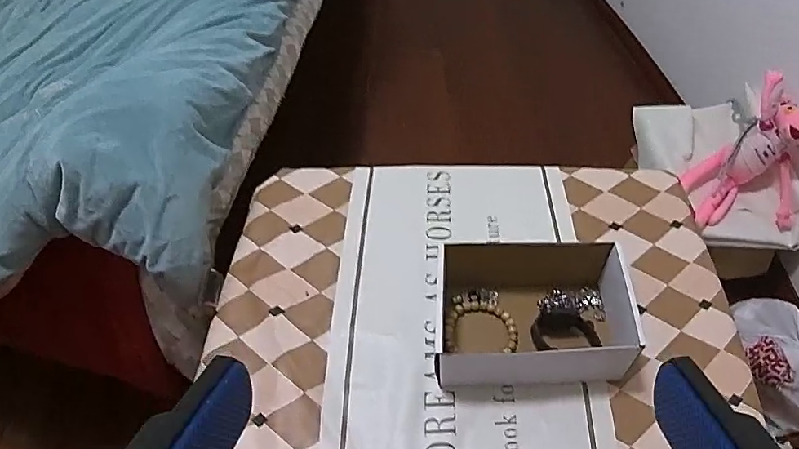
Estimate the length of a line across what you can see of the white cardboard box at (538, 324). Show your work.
Real size ≈ 13.7 cm
Endpoints: (537, 243), (540, 384)
Size in pixels = √((540 - 537)² + (384 - 243)²) = 141 px
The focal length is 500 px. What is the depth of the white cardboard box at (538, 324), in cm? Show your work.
Distance = focal length × real size / size in pixels = 500 × 13.7 / 141 = 48.6 cm
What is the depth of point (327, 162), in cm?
133.2
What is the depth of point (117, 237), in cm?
47.5
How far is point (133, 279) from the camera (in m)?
0.537
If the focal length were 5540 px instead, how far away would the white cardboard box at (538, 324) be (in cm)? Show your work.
Distance = focal length × real size / size in pixels = 5540 × 13.7 / 141 = 538.3 cm
